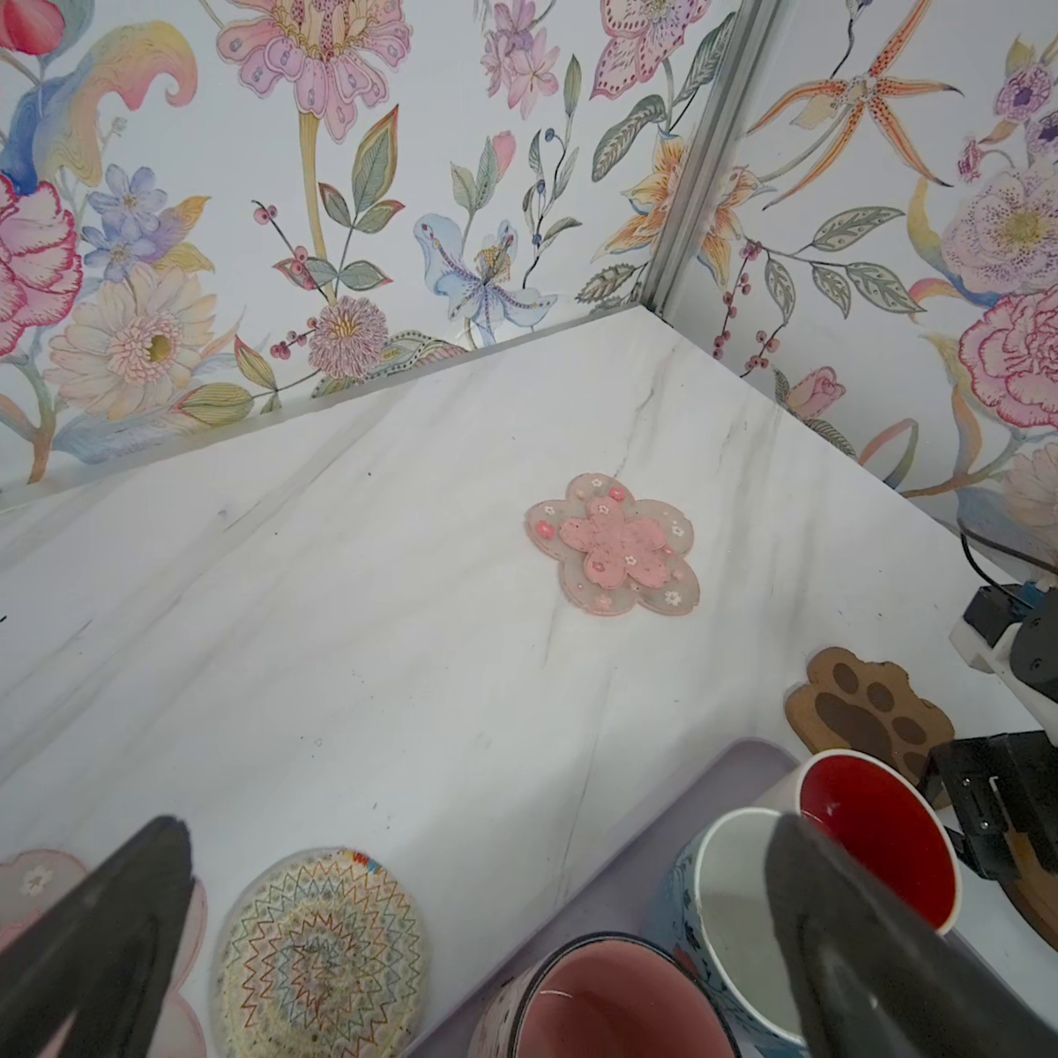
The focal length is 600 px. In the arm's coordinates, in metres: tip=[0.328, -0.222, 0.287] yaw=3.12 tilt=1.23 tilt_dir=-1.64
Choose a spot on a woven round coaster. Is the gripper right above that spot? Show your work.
Woven round coaster: pixel (324, 949)
Spot straight below the gripper: (403, 1041)
Gap right in the picture ≈ -0.044 m
Gap up in the picture ≈ 0.035 m
Picture right, in the arm's axes = (cos(yaw), sin(yaw)) = (cos(3.12), sin(3.12)) = (-1.000, 0.022)
Picture up, in the arm's axes = (-sin(yaw), cos(yaw)) = (-0.022, -1.000)
Move = gap right × picture right + gap up × picture up = -0.044 × (-1.000, 0.022) + 0.035 × (-0.022, -1.000) = (0.043, -0.036) m
Goal = tip + move = (0.328, -0.222) + (0.043, -0.036) = (0.371, -0.258) m
Length of the move = √(0.043² + (-0.036)²) = 0.056 m
Lined up (within 0.02 m)? 0.056 ≥ 0.02, so no
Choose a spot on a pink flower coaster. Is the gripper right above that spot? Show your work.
Pink flower coaster: pixel (619, 541)
Spot straight below the gripper: (403, 1041)
Gap right in the picture ≈ 0.166 m
Gap up in the picture ≈ 0.318 m
Picture right, in the arm's axes = (cos(yaw), sin(yaw)) = (cos(3.12), sin(3.12)) = (-1.000, 0.022)
Picture up, in the arm's axes = (-sin(yaw), cos(yaw)) = (-0.022, -1.000)
Move = gap right × picture right + gap up × picture up = 0.166 × (-1.000, 0.022) + 0.318 × (-0.022, -1.000) = (-0.173, -0.314) m
Goal = tip + move = (0.328, -0.222) + (-0.173, -0.314) = (0.155, -0.536) m
Length of the move = √((-0.173)² + (-0.314)²) = 0.359 m
Lined up (within 0.02 m)? 0.359 ≥ 0.02, so no
